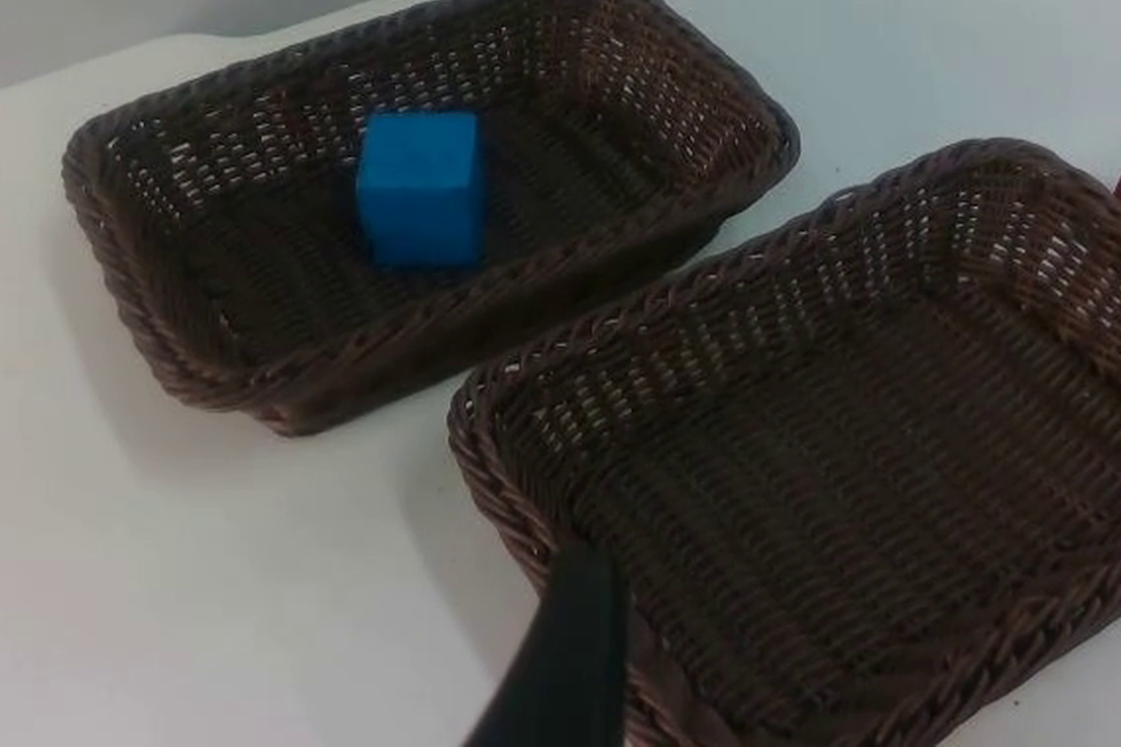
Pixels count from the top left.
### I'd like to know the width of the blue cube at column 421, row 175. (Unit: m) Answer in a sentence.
The physical width of the blue cube at column 421, row 175 comes out to 0.053 m.

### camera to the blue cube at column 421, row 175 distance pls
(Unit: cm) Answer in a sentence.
Along the camera's viewing axis, the blue cube at column 421, row 175 is 51.7 cm out.

